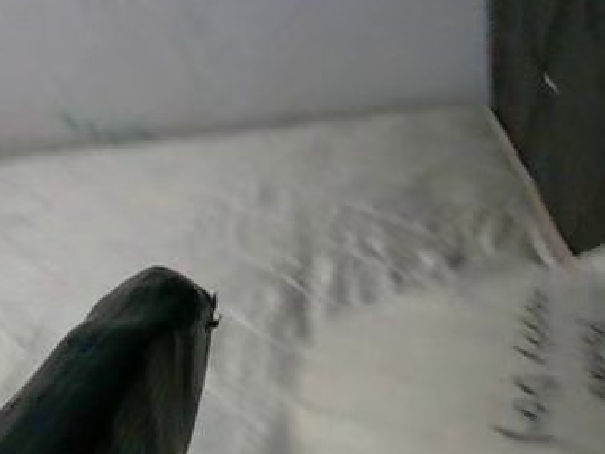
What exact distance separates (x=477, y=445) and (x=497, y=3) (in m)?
0.875

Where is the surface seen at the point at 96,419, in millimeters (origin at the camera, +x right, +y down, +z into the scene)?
(-20, 19, 65)

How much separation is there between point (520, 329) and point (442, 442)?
0.116 metres

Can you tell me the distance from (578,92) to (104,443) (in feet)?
2.276

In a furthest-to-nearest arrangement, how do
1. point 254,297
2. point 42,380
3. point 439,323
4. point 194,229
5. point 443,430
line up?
point 194,229 > point 254,297 > point 439,323 > point 443,430 > point 42,380

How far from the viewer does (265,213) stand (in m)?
0.980

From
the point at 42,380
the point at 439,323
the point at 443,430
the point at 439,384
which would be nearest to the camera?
the point at 42,380

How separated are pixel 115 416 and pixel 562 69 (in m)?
0.749

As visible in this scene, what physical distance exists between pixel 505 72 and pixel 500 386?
771 mm

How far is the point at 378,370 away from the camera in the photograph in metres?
0.414

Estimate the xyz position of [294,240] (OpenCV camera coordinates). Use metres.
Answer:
(-0.010, 0.020, 0.895)

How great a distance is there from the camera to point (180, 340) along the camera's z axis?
84 millimetres

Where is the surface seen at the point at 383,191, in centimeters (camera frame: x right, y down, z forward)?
(12.2, -5.2, 97.3)

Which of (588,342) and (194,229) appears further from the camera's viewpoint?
(194,229)

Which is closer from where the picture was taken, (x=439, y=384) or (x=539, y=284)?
(x=439, y=384)

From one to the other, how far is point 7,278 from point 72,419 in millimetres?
961

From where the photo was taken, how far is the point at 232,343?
28.43 inches

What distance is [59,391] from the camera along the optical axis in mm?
69

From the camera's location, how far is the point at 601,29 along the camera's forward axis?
0.582 m

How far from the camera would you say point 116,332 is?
78 mm

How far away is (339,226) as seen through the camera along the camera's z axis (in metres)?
0.907

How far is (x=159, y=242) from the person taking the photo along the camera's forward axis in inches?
37.74

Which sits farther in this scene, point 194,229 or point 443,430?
point 194,229
